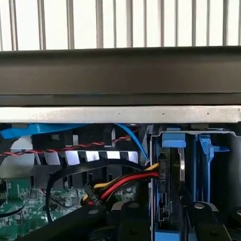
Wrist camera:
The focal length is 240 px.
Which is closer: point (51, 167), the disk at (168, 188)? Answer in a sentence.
Checking point (51, 167) against the disk at (168, 188), the one with less depth is the disk at (168, 188).
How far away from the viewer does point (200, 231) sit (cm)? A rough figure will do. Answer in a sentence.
From the viewpoint of this photo, point (200, 231) is 8 centimeters away.
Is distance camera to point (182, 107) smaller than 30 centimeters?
yes
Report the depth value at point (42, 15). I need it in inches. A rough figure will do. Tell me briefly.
Point (42, 15) lies at roughly 13 inches from the camera.
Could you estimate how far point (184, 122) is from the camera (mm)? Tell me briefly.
Measured from the camera, point (184, 122) is 150 millimeters away.
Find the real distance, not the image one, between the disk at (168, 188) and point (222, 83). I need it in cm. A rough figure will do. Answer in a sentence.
The straight-line distance between the disk at (168, 188) and point (222, 83) is 8 centimeters.
